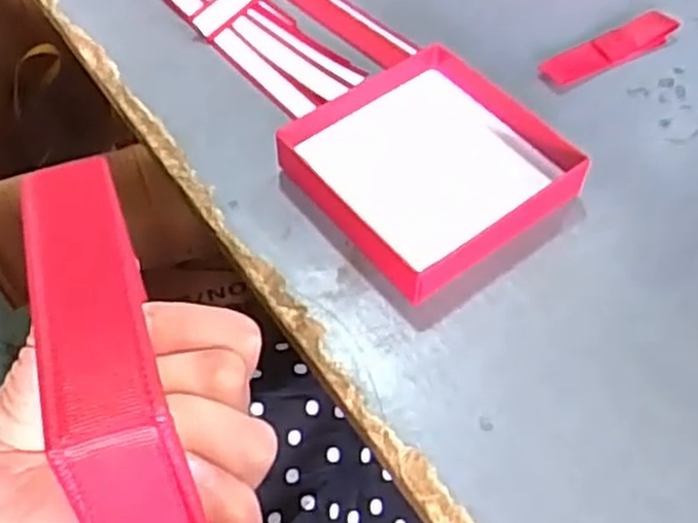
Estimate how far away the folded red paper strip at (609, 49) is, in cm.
37.2
